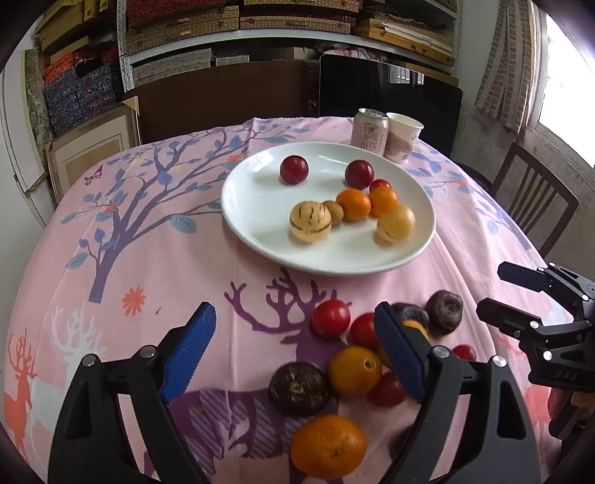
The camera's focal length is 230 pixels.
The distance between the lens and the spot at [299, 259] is 216 mm.
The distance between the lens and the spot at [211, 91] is 825 mm.
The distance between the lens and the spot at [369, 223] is 257 mm.
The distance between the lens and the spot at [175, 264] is 216 mm.
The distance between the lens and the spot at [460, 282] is 208 mm.
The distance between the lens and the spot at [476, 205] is 289 mm.
